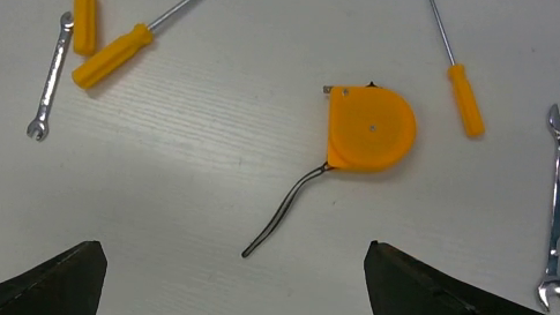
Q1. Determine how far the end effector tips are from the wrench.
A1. 248 mm.

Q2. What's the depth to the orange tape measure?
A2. 294 mm.

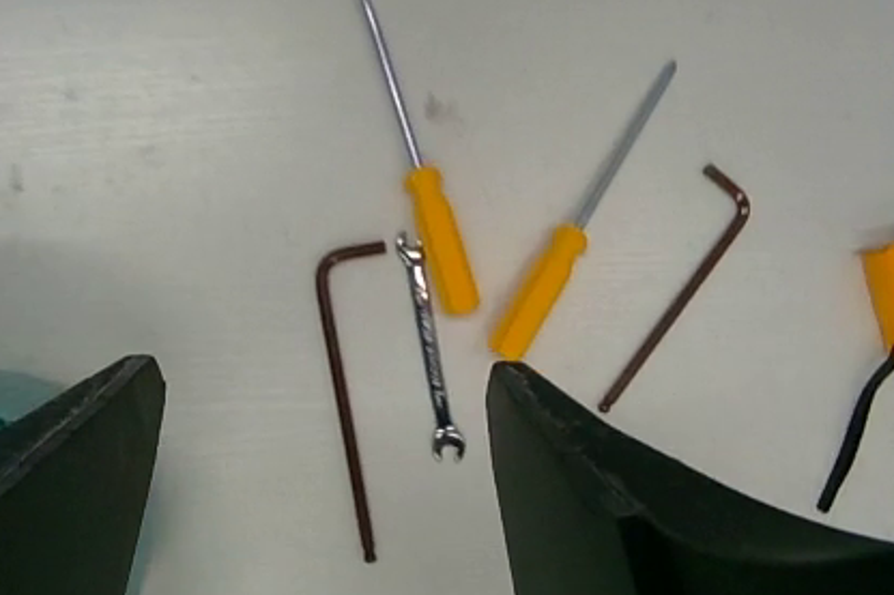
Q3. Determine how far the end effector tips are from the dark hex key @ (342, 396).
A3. 235 mm.

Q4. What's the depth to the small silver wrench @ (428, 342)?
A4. 386 mm.

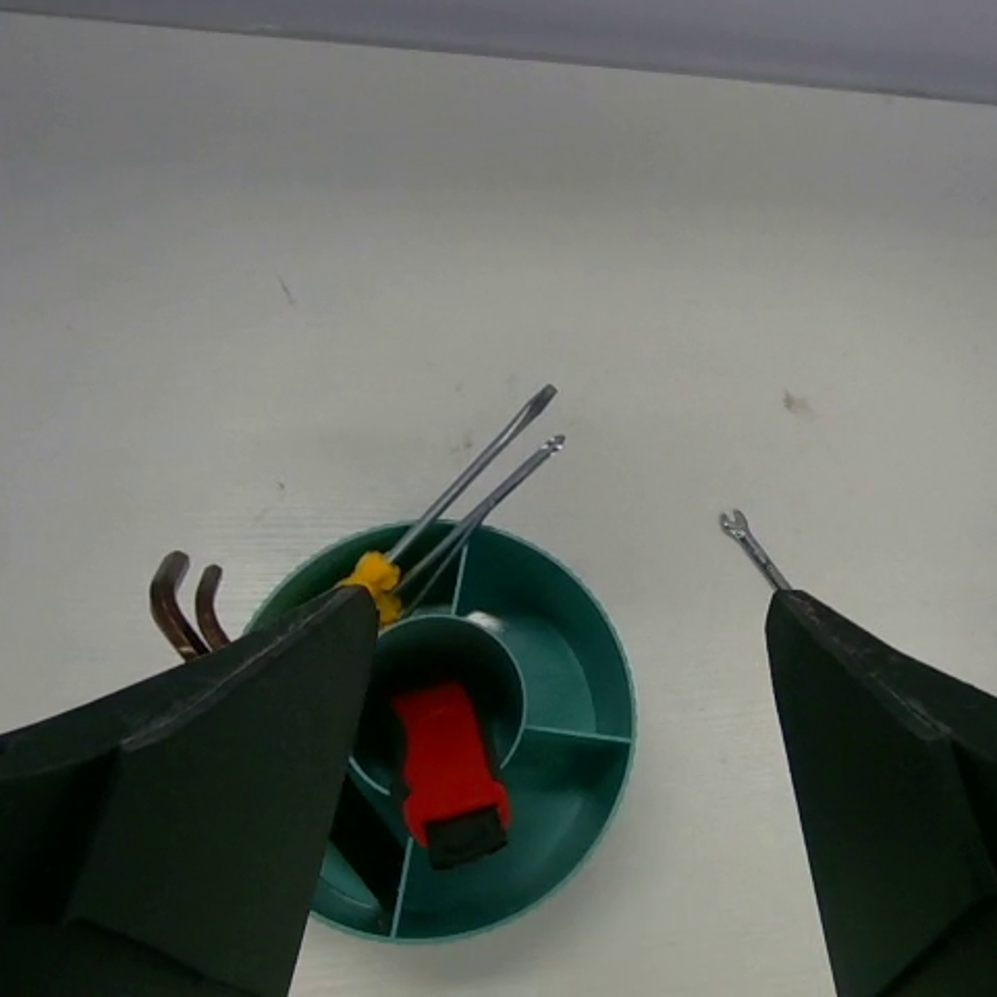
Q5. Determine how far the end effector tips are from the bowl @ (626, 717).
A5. 182 mm.

